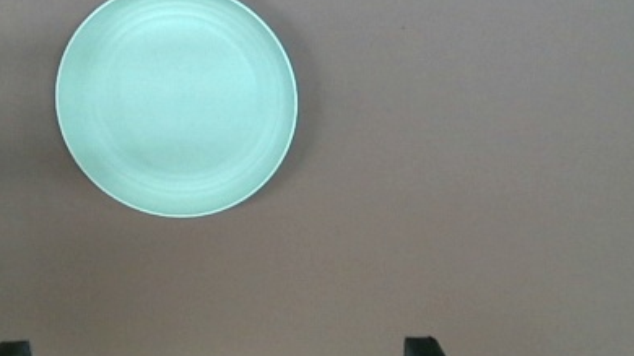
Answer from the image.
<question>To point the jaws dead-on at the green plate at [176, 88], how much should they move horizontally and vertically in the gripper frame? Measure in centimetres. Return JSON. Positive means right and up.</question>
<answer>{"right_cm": -6.5, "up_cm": 3.8}</answer>
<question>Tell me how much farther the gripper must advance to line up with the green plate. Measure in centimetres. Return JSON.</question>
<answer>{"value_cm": 44.3}</answer>
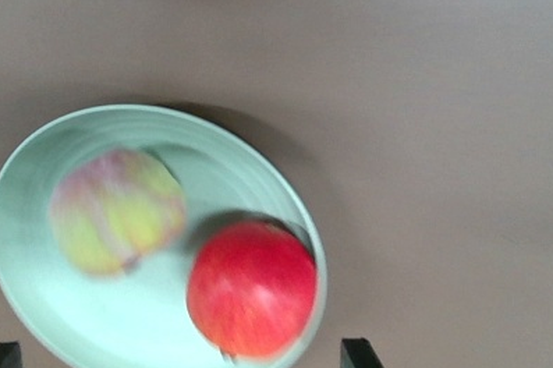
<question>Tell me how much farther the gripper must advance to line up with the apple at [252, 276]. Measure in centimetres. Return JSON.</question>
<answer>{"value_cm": 12.8}</answer>
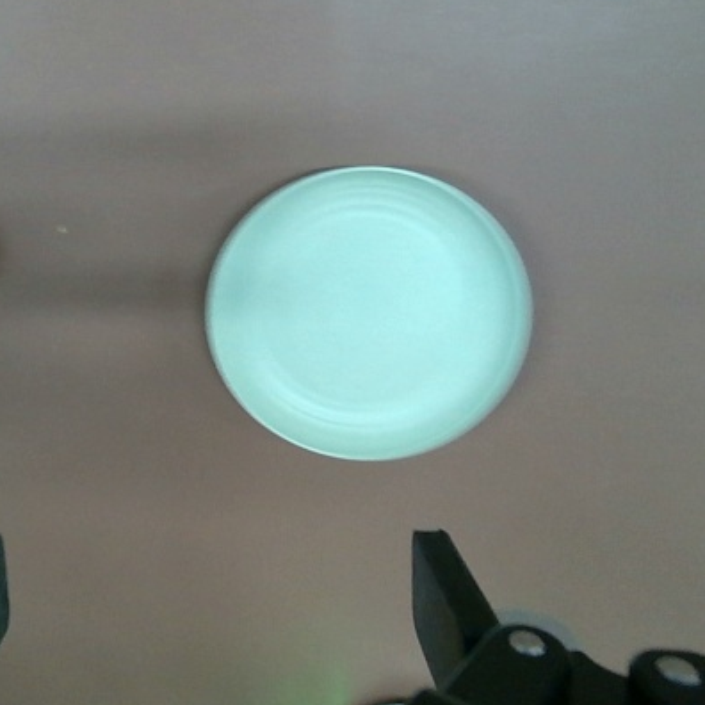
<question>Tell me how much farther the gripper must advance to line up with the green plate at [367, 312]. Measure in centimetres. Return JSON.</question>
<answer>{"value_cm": 34.9}</answer>
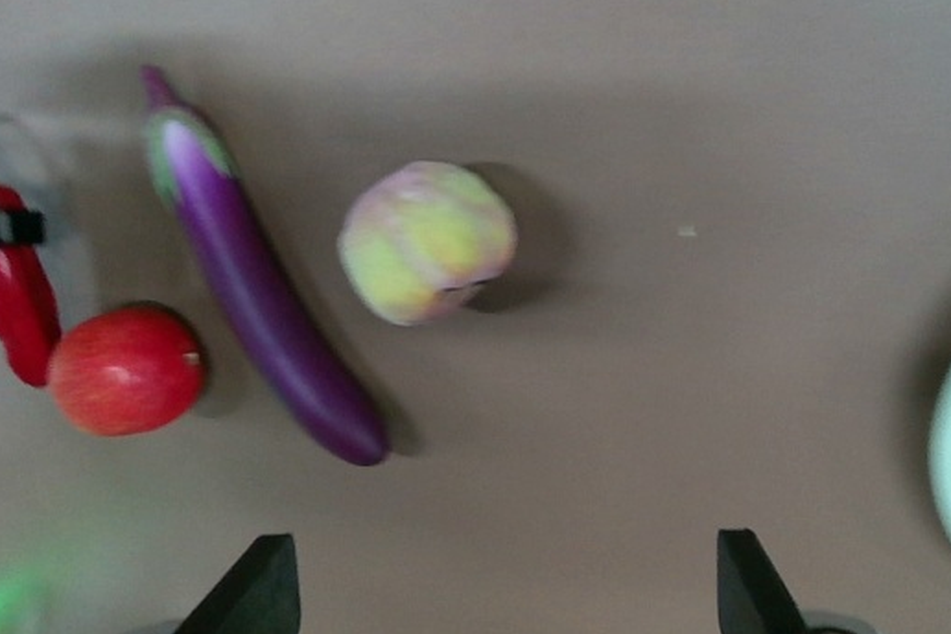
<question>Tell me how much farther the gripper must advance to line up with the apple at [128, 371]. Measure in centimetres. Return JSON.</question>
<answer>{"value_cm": 23.3}</answer>
